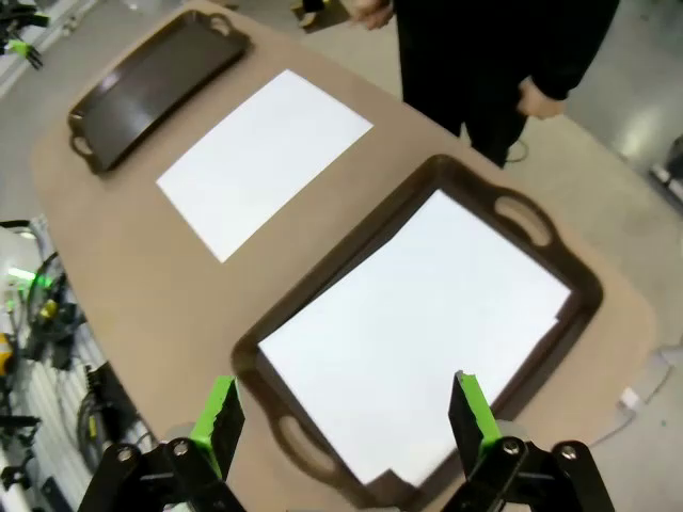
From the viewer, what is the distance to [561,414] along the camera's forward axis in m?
0.391

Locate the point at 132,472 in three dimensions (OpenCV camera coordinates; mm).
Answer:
(-54, 52, 80)

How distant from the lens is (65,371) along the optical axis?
0.669 m

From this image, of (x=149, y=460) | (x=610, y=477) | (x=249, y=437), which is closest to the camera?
(x=149, y=460)

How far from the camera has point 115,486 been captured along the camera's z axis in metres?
0.072

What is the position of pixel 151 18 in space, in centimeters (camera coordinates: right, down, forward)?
(-148.7, -194.9, 227.2)

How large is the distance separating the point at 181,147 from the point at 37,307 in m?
0.546

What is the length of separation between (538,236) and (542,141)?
1.252 meters

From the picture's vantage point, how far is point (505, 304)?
17.41 inches

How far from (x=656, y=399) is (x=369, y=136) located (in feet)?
4.752

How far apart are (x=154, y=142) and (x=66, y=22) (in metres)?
3.828

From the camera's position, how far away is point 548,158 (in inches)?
55.39

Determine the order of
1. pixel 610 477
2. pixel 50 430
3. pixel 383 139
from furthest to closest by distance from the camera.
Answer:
pixel 610 477, pixel 50 430, pixel 383 139

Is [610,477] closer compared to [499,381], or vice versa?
[499,381]

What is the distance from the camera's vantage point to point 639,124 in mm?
1389

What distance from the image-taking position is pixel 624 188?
1313mm

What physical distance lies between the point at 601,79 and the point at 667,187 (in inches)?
26.10

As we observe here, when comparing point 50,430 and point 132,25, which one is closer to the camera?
point 50,430

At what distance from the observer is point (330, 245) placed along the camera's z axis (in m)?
0.505

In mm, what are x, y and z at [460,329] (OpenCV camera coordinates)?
(140, 71, 443)

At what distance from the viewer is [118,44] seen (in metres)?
2.246

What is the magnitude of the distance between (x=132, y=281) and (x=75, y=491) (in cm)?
53.4

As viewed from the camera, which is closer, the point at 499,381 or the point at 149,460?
the point at 149,460
